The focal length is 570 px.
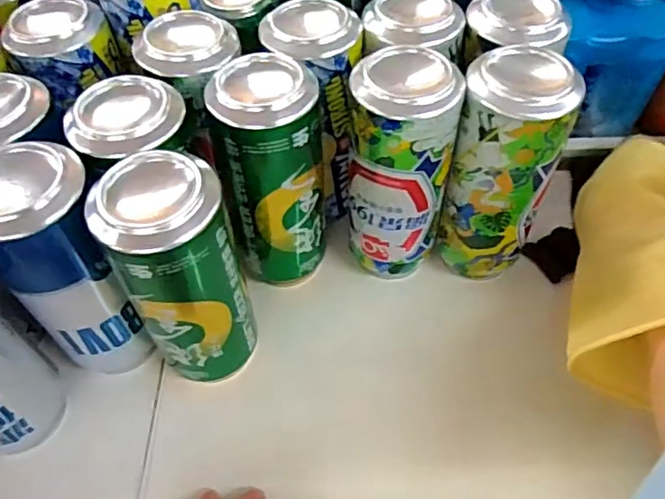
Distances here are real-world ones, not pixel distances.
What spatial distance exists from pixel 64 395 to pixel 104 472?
0.06 metres

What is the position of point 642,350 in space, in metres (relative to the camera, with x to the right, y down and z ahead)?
(0.162, 0.053, 0.299)

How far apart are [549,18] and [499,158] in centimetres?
10.1

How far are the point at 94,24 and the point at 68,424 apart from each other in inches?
10.38

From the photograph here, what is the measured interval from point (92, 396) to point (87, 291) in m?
0.09

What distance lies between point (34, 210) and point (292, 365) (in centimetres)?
19.8

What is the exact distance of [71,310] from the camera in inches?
12.88

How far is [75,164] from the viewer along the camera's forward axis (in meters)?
0.29

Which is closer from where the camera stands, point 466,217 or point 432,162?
point 432,162

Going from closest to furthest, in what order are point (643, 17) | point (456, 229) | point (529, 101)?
point (529, 101) < point (456, 229) < point (643, 17)

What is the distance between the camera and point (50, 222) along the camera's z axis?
280mm

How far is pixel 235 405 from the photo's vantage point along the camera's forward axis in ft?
1.25

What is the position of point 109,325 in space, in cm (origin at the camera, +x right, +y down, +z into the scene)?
(-13.5, 4.6, 34.2)

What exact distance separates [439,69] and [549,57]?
6.1 centimetres

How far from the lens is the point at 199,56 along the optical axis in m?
0.34

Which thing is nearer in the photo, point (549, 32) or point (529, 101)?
point (529, 101)

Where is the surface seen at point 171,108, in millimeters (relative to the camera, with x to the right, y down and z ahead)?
(-90, -78, 313)

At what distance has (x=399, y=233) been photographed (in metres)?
0.38

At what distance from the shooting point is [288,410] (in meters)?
0.38

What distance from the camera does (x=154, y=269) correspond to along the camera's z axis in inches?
10.50

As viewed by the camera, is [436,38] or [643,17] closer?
[436,38]

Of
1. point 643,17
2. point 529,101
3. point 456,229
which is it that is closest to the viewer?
point 529,101

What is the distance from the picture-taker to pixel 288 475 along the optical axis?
360 millimetres
